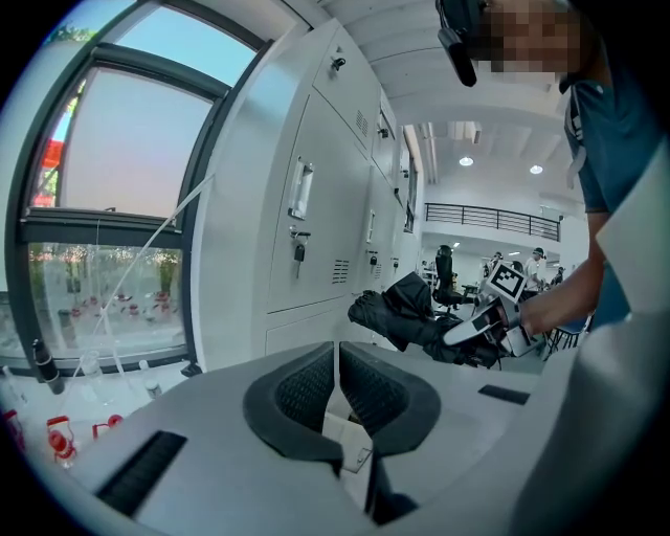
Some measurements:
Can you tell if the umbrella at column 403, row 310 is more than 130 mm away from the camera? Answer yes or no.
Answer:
Yes
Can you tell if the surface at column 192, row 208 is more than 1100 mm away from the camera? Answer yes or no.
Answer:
No
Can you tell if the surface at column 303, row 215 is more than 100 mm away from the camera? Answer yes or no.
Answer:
Yes
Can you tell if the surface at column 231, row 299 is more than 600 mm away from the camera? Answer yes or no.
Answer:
No
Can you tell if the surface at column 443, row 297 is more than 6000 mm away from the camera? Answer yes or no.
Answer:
No
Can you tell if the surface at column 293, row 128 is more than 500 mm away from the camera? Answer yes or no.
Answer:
No
